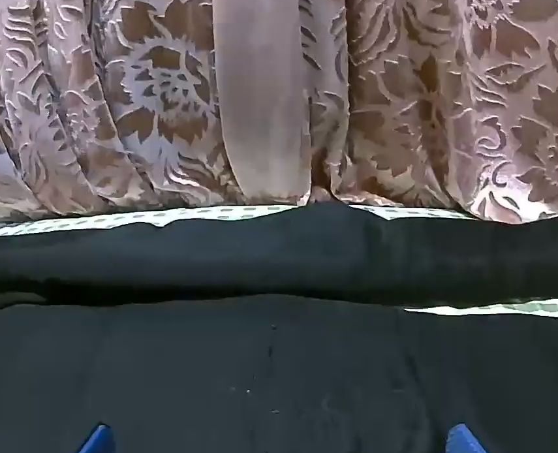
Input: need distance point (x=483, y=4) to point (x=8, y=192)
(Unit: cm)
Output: Around 66.0 cm.
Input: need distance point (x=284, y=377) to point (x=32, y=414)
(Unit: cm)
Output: Around 17.3 cm.
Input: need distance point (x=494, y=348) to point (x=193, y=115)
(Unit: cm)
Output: Around 39.3 cm.
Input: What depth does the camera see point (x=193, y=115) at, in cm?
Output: That's 45.6 cm.
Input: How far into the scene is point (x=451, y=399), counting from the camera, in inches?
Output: Point (x=451, y=399) sits about 8.6 in away.
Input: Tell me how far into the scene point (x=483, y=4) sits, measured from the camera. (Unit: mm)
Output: The camera is 359 mm from point (x=483, y=4).
